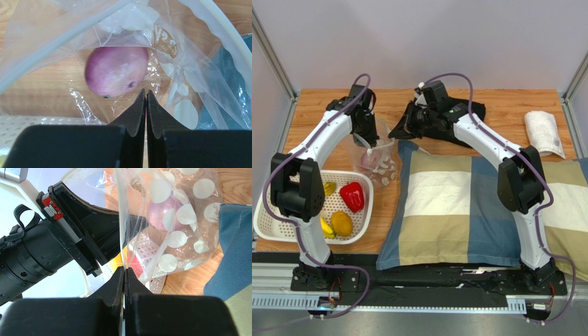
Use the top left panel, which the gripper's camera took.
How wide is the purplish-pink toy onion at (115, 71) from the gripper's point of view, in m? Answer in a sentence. The purplish-pink toy onion at (115, 71) has a width of 0.075 meters.
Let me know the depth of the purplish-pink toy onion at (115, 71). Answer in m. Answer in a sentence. From where the picture was taken, the purplish-pink toy onion at (115, 71) is about 0.201 meters away.
